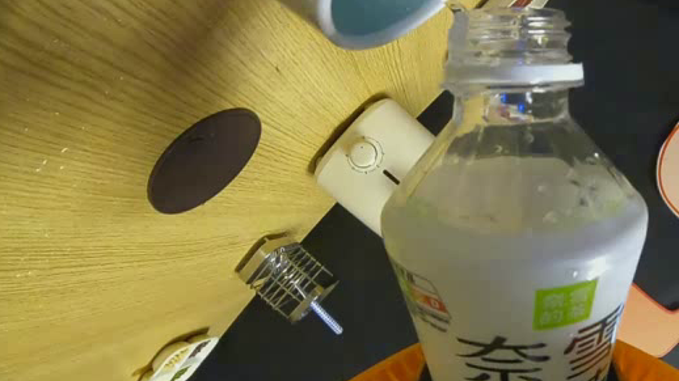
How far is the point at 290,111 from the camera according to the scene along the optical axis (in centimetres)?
33.9

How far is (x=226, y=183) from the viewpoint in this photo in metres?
0.34

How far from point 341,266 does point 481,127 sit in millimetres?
610

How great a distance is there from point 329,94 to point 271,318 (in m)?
0.48

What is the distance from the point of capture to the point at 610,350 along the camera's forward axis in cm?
8.6

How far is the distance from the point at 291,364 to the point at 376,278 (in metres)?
0.24

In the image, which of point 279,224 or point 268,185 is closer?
point 268,185

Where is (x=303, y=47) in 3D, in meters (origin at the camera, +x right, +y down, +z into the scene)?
(-0.031, -0.108, 0.283)

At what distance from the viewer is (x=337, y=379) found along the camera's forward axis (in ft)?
2.19

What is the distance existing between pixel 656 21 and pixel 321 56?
0.74 metres

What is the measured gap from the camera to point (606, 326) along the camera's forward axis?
7.8cm

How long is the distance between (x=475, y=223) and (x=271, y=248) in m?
0.45

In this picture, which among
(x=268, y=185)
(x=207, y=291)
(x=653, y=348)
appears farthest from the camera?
(x=653, y=348)

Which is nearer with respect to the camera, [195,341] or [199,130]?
[199,130]

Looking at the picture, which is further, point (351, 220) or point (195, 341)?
point (351, 220)

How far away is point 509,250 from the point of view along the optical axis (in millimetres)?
70

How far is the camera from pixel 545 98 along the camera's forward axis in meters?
0.07

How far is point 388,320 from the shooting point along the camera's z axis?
65.6 centimetres

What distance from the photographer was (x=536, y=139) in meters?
0.08

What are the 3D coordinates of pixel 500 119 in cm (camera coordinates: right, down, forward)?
(3.2, -1.6, 8.1)

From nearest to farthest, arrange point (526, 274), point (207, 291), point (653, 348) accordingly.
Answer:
point (526, 274) < point (207, 291) < point (653, 348)

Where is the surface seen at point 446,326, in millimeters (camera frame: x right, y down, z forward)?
(21, 34, 88)

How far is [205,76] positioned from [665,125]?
0.76m
